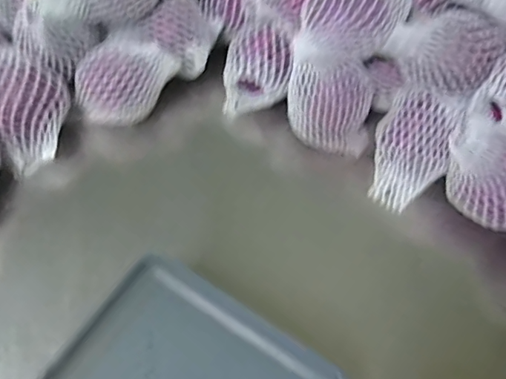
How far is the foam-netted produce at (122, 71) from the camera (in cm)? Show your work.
Edges: (148, 40), (91, 123)
Actual size ≈ 15.2 cm
Apparent size = √((148 - 91)² + (123 - 40)²) = 101 px
Focal length ≈ 490 px
Distance from the camera = focal length × actual size / apparent size = 490 × 15.2 / 101 = 73.7 cm
